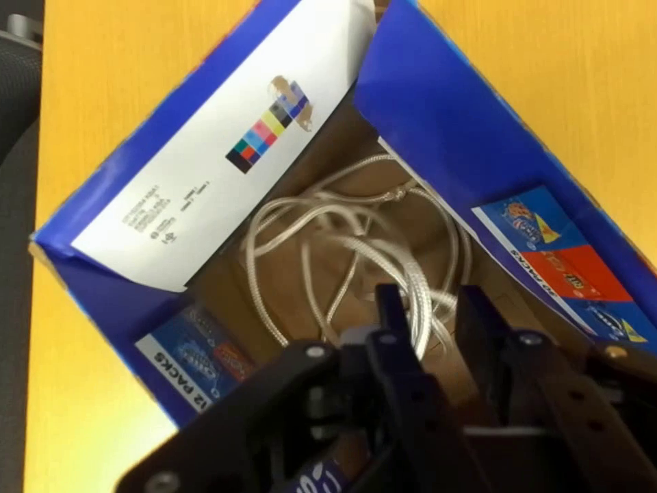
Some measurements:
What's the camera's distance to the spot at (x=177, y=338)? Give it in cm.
24.7cm

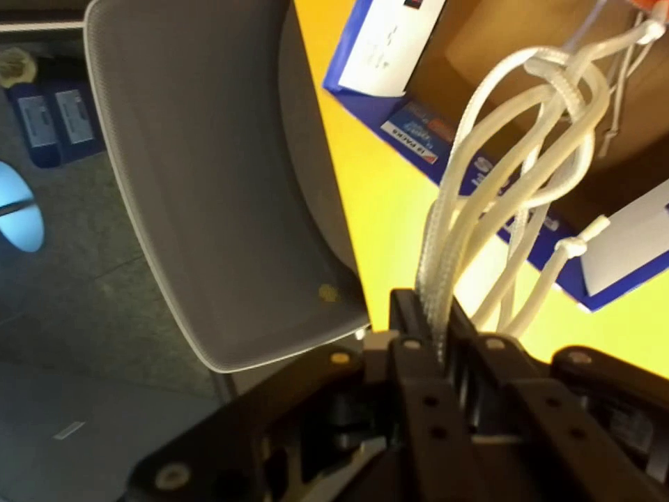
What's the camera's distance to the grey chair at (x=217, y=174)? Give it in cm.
71.0cm

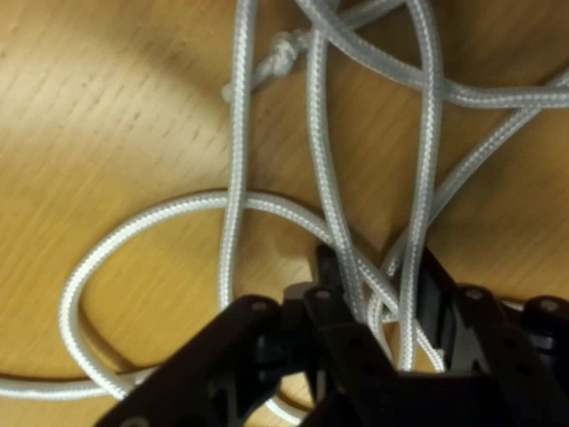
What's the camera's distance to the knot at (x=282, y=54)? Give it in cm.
13.7cm

